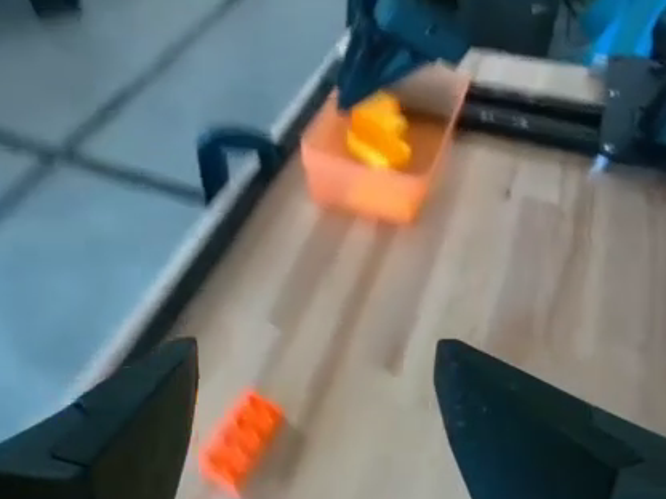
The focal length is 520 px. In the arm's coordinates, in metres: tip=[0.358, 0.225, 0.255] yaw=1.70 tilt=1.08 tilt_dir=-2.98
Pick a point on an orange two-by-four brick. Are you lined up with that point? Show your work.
Orange two-by-four brick: at (234, 448)
Going straight down, the gripper lands: below the picture
Gap right in the picture ≈ -0.058 m
Gap up in the picture ≈ 0.087 m
Picture right, in the arm's axes = (cos(yaw), sin(yaw)) = (cos(1.70), sin(1.70)) = (-0.129, 0.992)
Picture up, in the arm's axes = (-sin(yaw), cos(yaw)) = (-0.992, -0.129)
Move = gap right × picture right + gap up × picture up = -0.058 × (-0.129, 0.992) + 0.087 × (-0.992, -0.129) = (-0.079, -0.069) m
Goal = tip + move = (0.358, 0.225) + (-0.079, -0.069) = (0.279, 0.156) m
Length of the move = √((-0.079)² + (-0.069)²) = 0.105 m
Lined up (within 0.02 m)? 0.105 ≥ 0.02, so no
